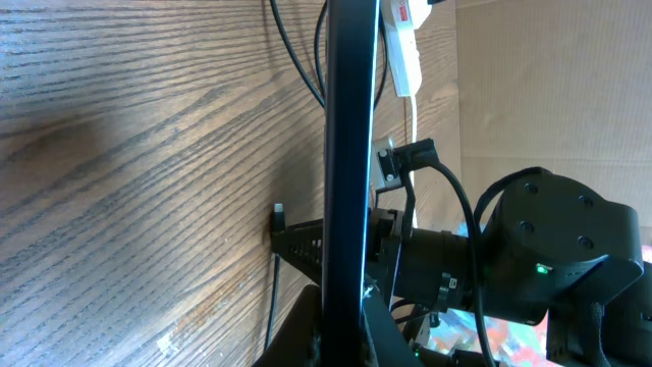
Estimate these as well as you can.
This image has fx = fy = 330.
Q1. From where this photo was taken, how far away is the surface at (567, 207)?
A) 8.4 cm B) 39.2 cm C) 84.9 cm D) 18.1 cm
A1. D) 18.1 cm

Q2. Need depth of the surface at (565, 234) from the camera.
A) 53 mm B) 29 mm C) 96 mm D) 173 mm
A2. D) 173 mm

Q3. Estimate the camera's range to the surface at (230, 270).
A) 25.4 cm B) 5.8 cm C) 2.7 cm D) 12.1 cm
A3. A) 25.4 cm

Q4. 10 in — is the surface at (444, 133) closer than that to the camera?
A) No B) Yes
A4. A) No

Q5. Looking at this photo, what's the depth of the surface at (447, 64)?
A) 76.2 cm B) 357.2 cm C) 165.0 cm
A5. A) 76.2 cm

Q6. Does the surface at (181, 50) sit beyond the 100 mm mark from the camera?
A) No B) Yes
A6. B) Yes

